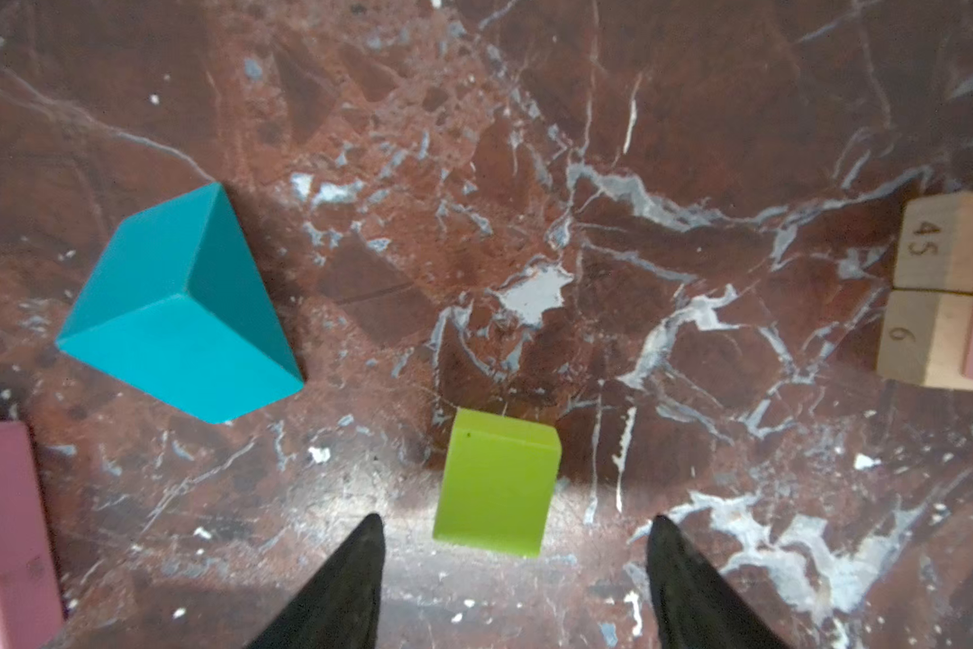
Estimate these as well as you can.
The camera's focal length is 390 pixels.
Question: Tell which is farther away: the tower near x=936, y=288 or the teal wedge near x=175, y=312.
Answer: the tower

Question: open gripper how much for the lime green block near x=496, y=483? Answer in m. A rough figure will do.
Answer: 0.03 meters

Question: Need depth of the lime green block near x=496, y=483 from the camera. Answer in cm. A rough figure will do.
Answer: 10 centimeters

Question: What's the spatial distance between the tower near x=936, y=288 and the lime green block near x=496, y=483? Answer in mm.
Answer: 132 millimeters

